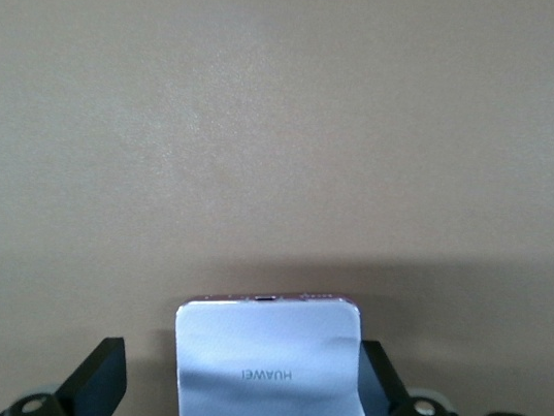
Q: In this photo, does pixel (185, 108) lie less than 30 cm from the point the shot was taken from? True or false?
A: true
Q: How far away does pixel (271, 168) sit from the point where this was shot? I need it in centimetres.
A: 17.3 cm
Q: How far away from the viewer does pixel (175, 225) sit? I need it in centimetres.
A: 17.5 cm
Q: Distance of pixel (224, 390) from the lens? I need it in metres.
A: 0.148 m
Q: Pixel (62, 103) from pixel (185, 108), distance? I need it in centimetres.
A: 5.7 cm
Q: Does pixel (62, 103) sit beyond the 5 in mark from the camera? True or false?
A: true
